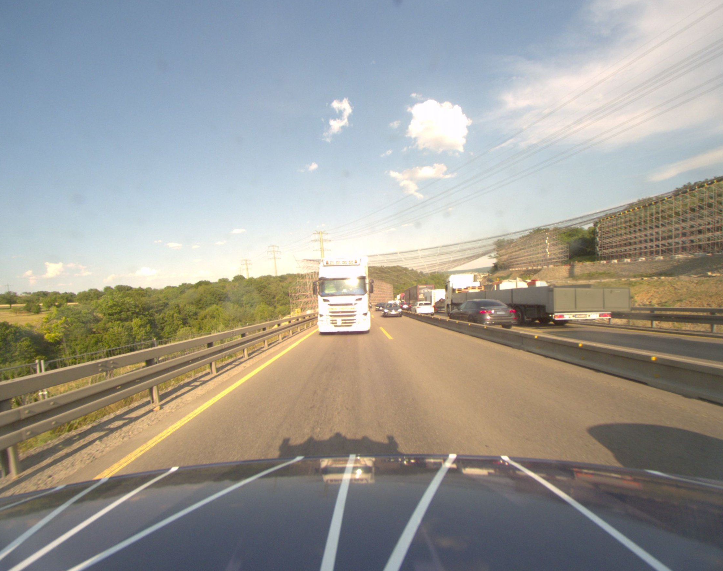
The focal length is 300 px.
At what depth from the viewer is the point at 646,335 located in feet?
37.5

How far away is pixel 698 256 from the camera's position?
76.9 meters

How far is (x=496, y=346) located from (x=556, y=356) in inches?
113

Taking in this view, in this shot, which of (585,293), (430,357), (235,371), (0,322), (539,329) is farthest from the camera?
(0,322)

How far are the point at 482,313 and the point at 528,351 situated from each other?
5186 millimetres

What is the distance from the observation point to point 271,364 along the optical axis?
7.96 m

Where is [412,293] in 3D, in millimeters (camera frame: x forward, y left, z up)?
(50135, -8490, -1452)

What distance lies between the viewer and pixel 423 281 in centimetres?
4524

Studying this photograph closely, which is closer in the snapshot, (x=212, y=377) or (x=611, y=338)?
(x=212, y=377)

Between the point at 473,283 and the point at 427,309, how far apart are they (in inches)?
181

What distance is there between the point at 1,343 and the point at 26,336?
618 centimetres

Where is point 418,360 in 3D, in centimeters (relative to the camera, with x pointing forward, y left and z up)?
(794, -152, -204)

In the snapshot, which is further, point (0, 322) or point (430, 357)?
point (0, 322)

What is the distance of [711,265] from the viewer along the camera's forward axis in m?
70.8

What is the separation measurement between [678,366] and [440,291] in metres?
29.0

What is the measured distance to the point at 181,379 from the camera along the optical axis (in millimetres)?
4932

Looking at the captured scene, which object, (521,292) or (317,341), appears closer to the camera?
(317,341)

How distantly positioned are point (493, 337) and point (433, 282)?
35.6m

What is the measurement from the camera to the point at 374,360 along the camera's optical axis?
8.22 meters

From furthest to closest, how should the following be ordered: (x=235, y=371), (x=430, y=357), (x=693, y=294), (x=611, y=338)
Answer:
(x=693, y=294), (x=611, y=338), (x=430, y=357), (x=235, y=371)

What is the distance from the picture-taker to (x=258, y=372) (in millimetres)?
7154

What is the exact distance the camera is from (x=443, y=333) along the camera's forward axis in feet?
46.4

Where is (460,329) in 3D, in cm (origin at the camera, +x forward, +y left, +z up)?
(1344, -444, -199)
